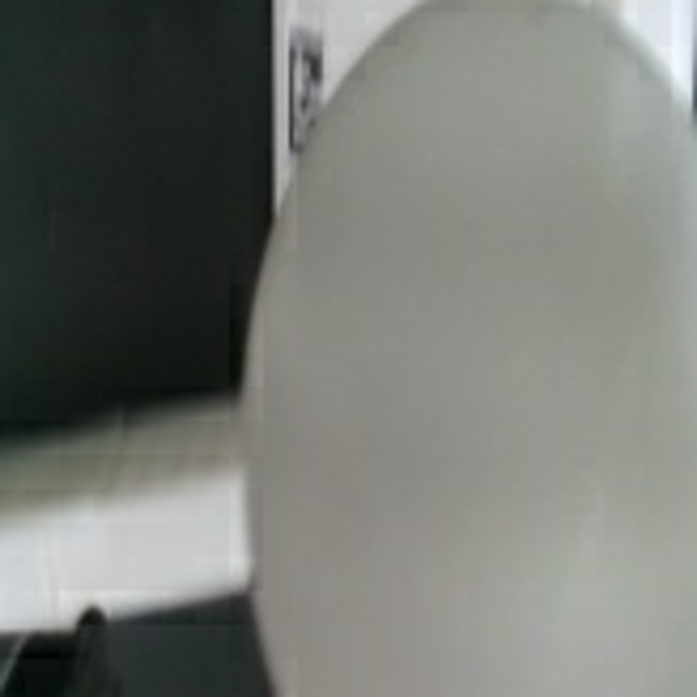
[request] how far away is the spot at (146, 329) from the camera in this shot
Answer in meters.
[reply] about 0.222 m
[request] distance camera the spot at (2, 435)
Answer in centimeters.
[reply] about 23.0 cm
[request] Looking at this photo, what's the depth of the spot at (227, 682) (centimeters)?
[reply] about 25.4 cm
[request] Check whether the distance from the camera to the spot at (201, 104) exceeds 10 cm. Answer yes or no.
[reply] yes
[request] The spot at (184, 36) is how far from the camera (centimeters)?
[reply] about 20.2 cm
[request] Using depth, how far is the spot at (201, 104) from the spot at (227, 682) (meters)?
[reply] about 0.122 m
